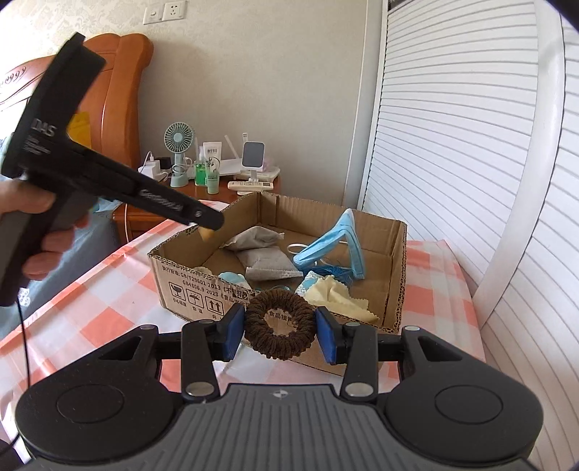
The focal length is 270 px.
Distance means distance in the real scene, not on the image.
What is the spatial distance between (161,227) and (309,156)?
710 mm

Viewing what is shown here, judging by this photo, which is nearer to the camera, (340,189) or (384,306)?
(384,306)

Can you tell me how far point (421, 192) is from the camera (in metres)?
0.600

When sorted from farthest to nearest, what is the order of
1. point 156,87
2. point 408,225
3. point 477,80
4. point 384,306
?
point 156,87
point 408,225
point 477,80
point 384,306

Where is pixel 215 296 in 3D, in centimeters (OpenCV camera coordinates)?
(-6.1, 4.5, 24.5)

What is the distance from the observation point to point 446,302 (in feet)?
1.082

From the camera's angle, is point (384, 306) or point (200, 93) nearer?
point (384, 306)

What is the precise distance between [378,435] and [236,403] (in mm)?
31

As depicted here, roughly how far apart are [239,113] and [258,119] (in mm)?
75

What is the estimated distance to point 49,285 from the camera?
0.433 metres

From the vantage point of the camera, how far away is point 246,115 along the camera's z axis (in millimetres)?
918

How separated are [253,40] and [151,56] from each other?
1.232ft

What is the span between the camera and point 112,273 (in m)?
0.346

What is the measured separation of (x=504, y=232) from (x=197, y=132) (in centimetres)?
100.9

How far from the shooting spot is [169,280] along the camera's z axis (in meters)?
0.265

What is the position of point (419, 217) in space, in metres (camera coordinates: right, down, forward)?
(0.345, -0.078, 0.611)

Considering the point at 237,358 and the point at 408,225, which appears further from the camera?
the point at 408,225

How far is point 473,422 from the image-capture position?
1.48 inches

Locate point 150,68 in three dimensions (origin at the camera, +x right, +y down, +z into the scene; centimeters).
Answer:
(-50.5, -69.2, 78.2)

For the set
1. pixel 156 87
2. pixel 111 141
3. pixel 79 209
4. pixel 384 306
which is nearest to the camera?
pixel 79 209

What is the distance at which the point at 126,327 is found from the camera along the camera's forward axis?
27.1cm

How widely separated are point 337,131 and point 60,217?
0.999 m

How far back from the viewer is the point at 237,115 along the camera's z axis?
0.919 m
